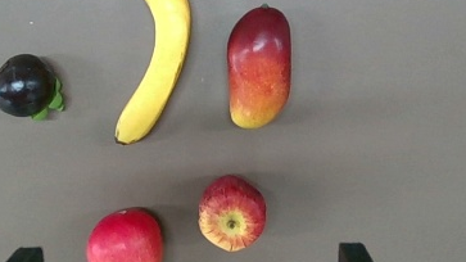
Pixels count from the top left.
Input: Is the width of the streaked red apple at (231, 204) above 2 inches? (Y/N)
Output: Y
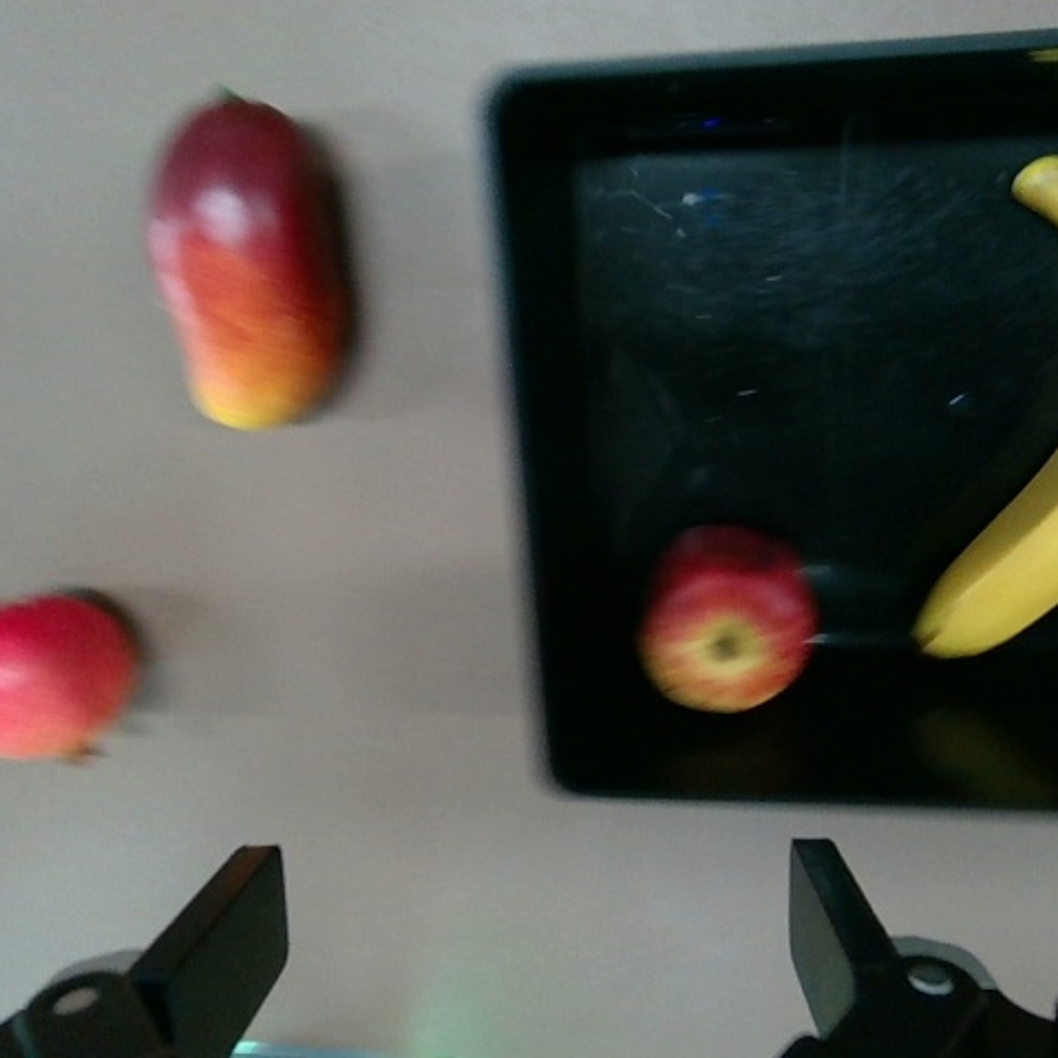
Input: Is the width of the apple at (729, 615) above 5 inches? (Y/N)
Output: N
